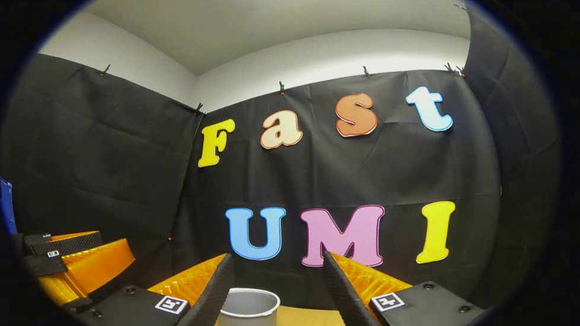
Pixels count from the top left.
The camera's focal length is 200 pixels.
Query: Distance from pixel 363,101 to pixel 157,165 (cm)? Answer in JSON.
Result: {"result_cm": 122.3}
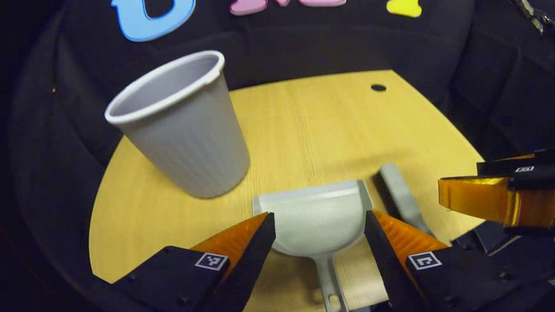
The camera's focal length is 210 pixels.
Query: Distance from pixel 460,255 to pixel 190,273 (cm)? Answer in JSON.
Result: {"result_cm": 12.3}
